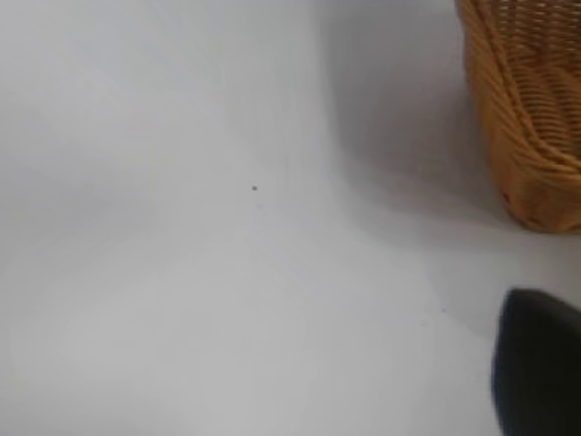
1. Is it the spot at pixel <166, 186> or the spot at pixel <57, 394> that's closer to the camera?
the spot at pixel <57, 394>
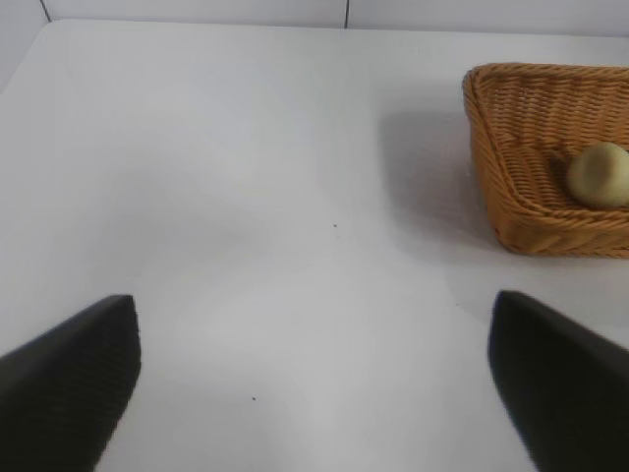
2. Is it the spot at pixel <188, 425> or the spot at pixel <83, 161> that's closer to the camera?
the spot at pixel <188, 425>
